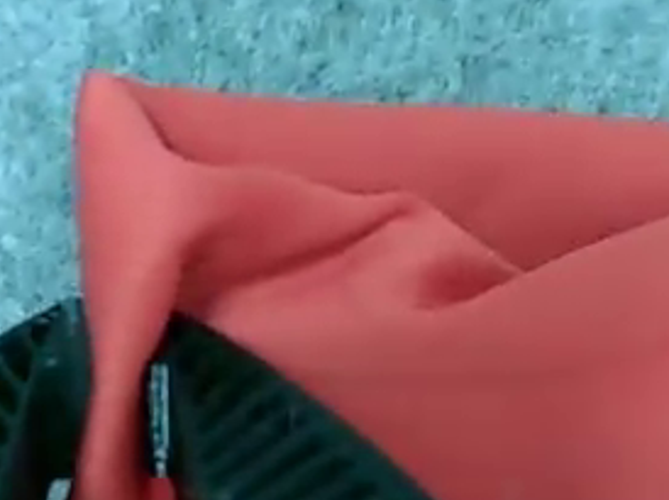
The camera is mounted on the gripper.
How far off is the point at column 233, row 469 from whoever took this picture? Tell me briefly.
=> 102 millimeters from the camera.
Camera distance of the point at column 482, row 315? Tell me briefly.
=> 143 millimeters or so.
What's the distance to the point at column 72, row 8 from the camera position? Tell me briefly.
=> 134 millimeters or so.
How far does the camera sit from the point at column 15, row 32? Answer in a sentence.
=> It's about 132 millimeters away.
